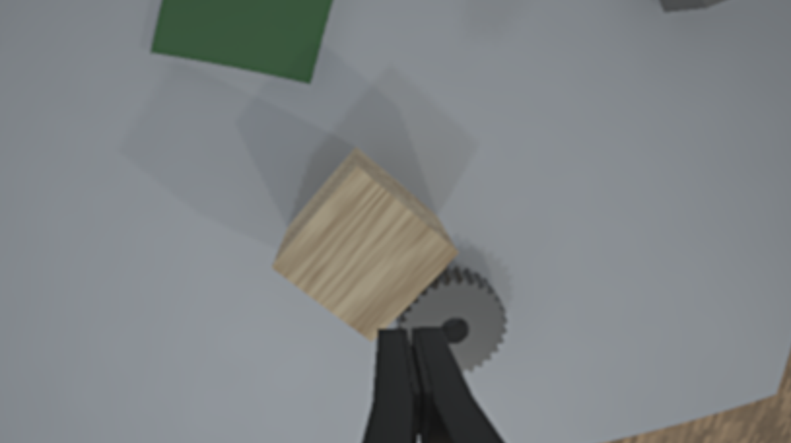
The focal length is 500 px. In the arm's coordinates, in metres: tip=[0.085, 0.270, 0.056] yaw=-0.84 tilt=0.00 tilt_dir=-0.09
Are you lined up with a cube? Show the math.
Cube: at (364, 245)
Spot straight below the gripper: (389, 255)
Gap right in the picture ≈ -0.008 m
Gap up in the picture ≈ 0.003 m
Picture right, in the arm's axes = (cos(yaw), sin(yaw)) = (cos(-0.84), sin(-0.84)) = (0.667, -0.745)
Picture up, in the arm's axes = (-sin(yaw), cos(yaw)) = (0.745, 0.667)
Move = gap right * picture right + gap up * picture up = -0.008 * (0.667, -0.745) + 0.003 * (0.745, 0.667) = (-0.003, 0.008) m
Goal = tip + move = (0.085, 0.270) + (-0.003, 0.008) = (0.082, 0.278) m
Length of the move = sqrt((-0.003)^2 + 0.008^2) = 0.009 m
Lined up (within 0.02 m)? 0.009 < 0.02, so yes
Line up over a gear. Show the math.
Gear: at (463, 304)
Spot straight below the gripper: (389, 255)
Gap right in the picture ≈ 0.033 m
Gap up in the picture ≈ -0.034 m
Picture right, in the arm's axes = (cos(yaw), sin(yaw)) = (cos(-0.84), sin(-0.84)) = (0.667, -0.745)
Picture up, in the arm's axes = (-sin(yaw), cos(yaw)) = (0.745, 0.667)
Move = gap right * picture right + gap up * picture up = 0.033 * (0.667, -0.745) + (-0.034) * (0.745, 0.667) = (-0.003, -0.047) m
Goal = tip + move = (0.085, 0.270) + (-0.003, -0.047) = (0.082, 0.223) m
Length of the move = sqrt((-0.003)^2 + (-0.047)^2) = 0.047 m
Already lined up (within 0.02 m)? 0.047 >= 0.02, so no
